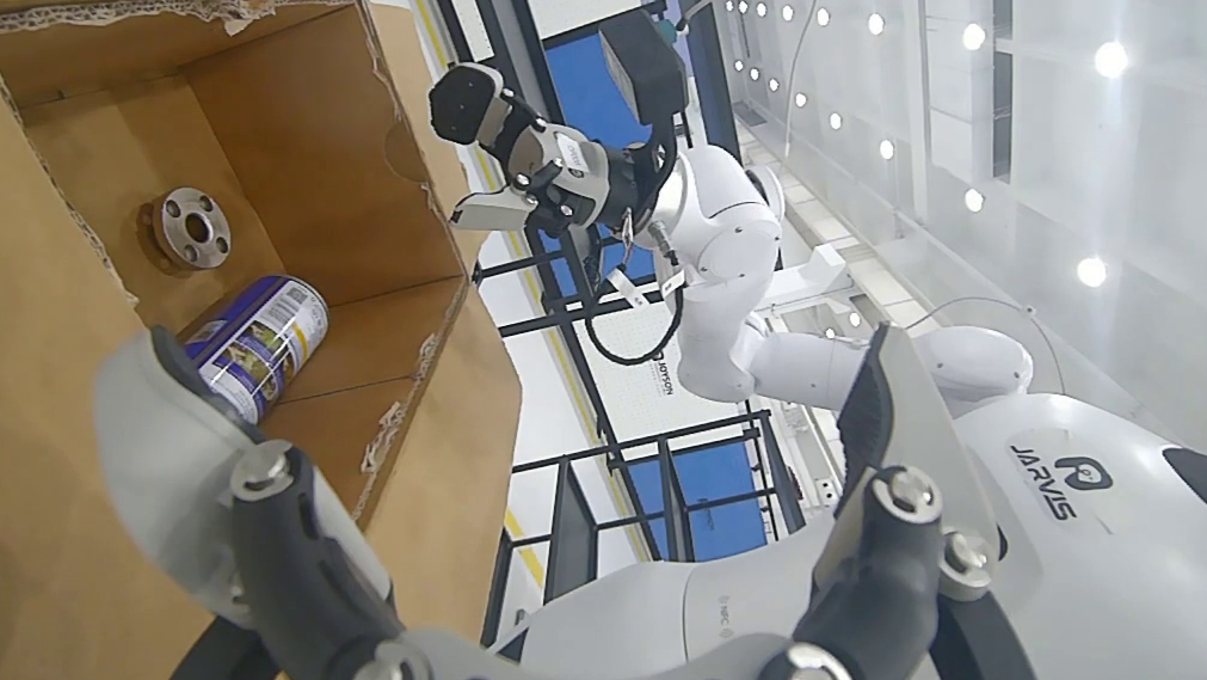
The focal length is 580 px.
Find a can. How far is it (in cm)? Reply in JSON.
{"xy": [256, 341], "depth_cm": 35.3}
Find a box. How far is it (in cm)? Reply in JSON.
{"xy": [324, 144], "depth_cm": 44.1}
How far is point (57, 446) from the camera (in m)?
0.126
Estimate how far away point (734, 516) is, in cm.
292.5
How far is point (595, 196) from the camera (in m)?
0.387
